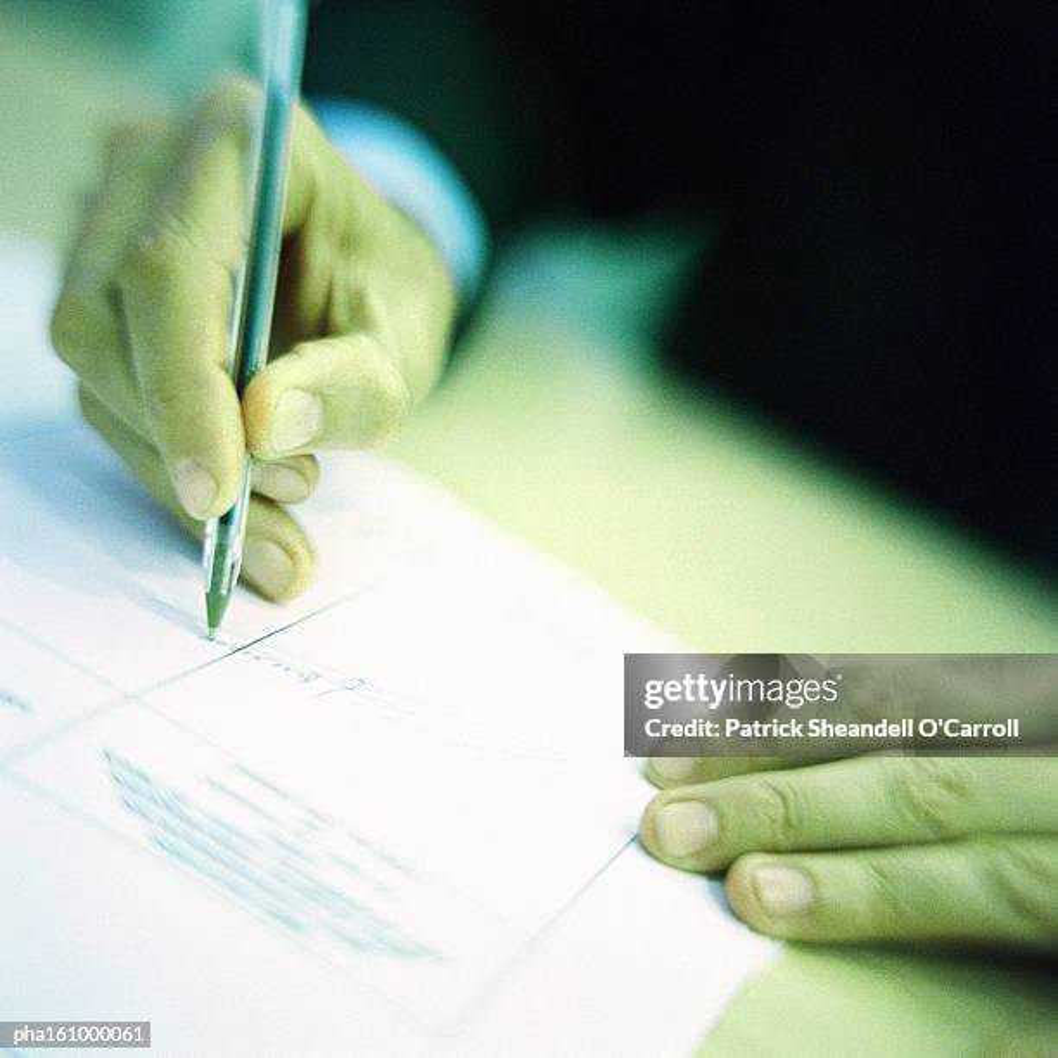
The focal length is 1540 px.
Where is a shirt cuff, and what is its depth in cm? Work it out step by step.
Location: (414, 182)
Edges: (337, 99), (484, 267)
Apparent size = sqrt((484 - 337)**2 + (267 - 99)**2) = 223 px
Actual size ~ 5.3 cm
Depth = focal length * actual size / apparent size = 1540 * 5.3 / 223 = 36.6 cm
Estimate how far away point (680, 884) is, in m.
0.21
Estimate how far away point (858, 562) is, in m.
0.31
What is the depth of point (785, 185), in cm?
39.8
